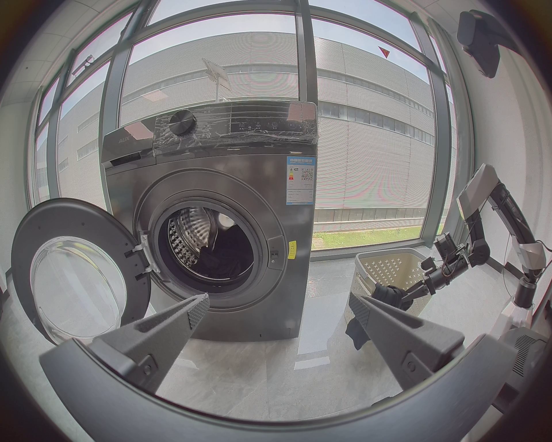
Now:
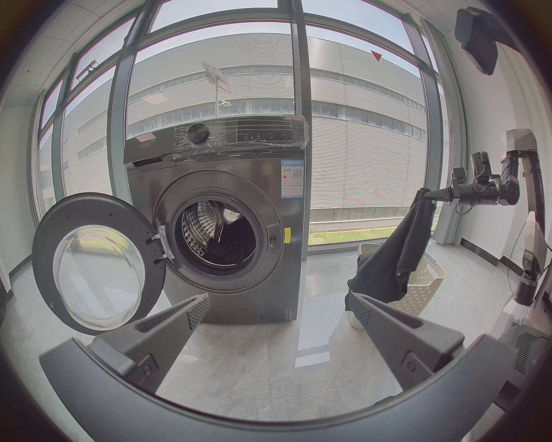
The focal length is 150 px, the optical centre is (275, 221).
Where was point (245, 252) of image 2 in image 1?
[242, 264]
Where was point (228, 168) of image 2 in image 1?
[220, 166]
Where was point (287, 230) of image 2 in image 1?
[292, 243]
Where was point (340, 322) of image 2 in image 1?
[346, 338]
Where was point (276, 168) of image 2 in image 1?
[280, 167]
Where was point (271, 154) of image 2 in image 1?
[274, 149]
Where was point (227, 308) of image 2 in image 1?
[222, 326]
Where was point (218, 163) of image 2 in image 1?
[207, 159]
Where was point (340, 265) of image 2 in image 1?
[345, 273]
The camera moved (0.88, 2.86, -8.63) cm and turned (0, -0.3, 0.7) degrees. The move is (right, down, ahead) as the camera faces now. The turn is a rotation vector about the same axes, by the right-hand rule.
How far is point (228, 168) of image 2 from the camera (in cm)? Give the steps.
In image 1: (220, 166)
Lens distortion: small
Corrected for the turn = (220, 166) rotated by (0, 0.3, -0.7) degrees = (220, 167)
Shift in x = 220 − 228 = -8 px, too small to triangulate
Depth by eye ≈ 39.0 cm
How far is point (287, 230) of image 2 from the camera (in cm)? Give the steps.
In image 1: (292, 243)
Lens distortion: small
Corrected for the turn = (292, 243) rotated by (0, 0.3, -0.7) degrees = (293, 243)
Shift in y = 243 − 230 = 13 px
Pixels from centre = 243 − 221 = 22 px
Depth = (focal length × move down − pixels from centre × move ahead) / shift = (150 × 2.86 − 22 × (-8.63)) / 13 = (429 − (-189.86)) / 13 = 618.86 / 13 = 47.6 cm
